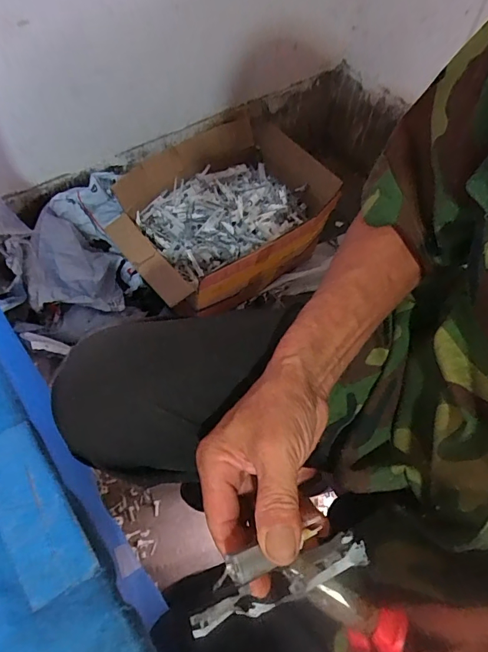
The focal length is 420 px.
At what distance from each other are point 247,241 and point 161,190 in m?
0.25

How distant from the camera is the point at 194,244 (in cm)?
94.0

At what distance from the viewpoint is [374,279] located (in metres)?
0.34

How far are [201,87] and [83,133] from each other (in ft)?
1.06

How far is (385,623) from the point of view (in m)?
0.24

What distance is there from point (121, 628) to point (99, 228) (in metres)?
0.90

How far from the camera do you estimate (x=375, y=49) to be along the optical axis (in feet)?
3.75

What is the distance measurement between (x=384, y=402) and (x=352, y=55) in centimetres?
118.4

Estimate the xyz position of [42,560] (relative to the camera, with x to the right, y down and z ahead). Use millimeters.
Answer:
(-124, 144, 260)

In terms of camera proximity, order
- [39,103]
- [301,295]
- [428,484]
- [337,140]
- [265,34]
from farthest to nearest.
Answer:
1. [337,140]
2. [301,295]
3. [265,34]
4. [39,103]
5. [428,484]

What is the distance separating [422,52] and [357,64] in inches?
9.47

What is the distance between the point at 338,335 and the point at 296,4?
98.1 cm

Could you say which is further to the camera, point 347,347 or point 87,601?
point 347,347

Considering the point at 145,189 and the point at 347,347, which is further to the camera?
the point at 145,189

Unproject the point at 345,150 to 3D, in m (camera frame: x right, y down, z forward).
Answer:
(0.343, -0.593, 1.417)

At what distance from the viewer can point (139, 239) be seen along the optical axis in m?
0.93

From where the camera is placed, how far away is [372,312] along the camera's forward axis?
34.8 centimetres

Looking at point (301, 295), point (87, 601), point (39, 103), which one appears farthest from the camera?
point (301, 295)

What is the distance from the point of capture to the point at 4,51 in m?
0.70

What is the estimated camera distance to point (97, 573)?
0.850 ft

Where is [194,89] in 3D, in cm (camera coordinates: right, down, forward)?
(-12.7, -61.1, 108.0)

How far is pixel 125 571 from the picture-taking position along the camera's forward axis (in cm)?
60.6
